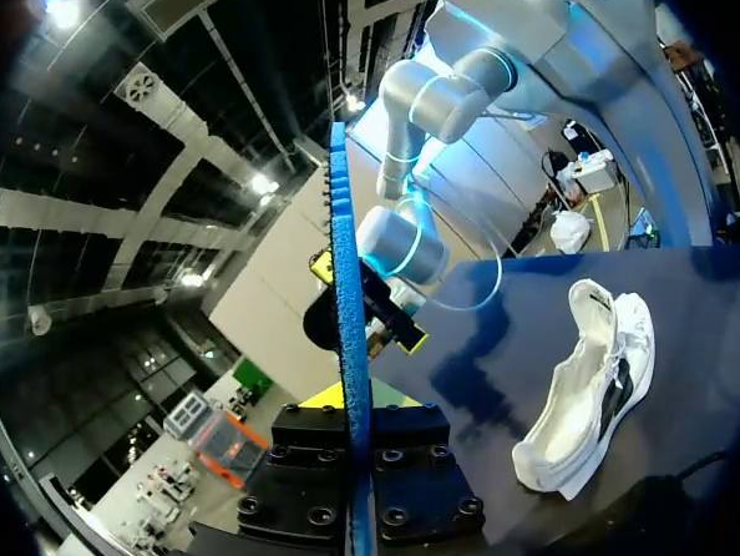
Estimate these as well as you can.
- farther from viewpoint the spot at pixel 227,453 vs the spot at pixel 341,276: spot at pixel 227,453
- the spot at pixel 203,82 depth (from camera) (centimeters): 274
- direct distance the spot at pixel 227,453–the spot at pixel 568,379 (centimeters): 330
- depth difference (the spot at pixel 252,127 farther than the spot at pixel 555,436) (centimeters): 425
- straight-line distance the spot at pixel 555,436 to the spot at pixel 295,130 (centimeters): 671
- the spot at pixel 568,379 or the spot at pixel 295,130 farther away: spot at pixel 295,130
